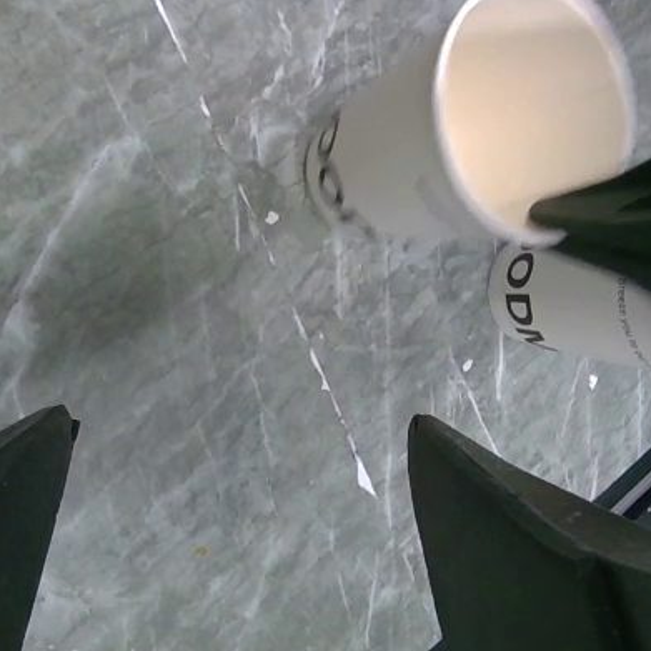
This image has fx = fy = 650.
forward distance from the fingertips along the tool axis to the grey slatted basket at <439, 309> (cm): not visible
